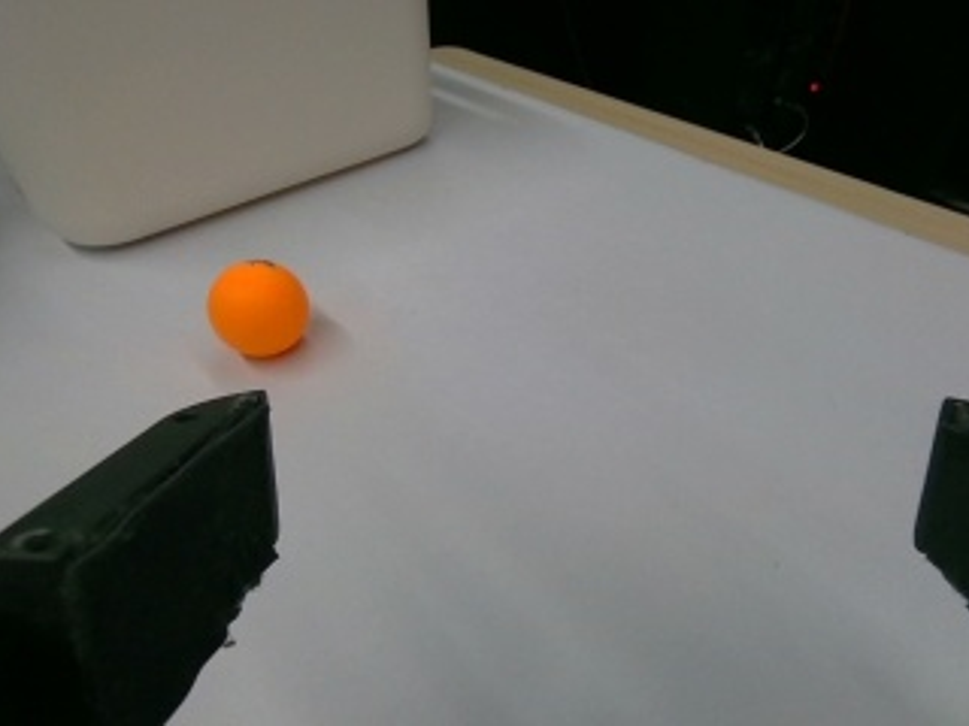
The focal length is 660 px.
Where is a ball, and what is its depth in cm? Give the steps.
Location: (261, 304)
Endpoints: (258, 261), (258, 358)
Apparent size = 358 - 261 = 97 px
Physical size ≈ 3.9 cm
Depth = focal length × physical size / apparent size = 660 × 3.9 / 97 = 26.5 cm
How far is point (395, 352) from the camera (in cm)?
28.8
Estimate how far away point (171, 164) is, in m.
0.34
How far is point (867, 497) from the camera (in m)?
0.23
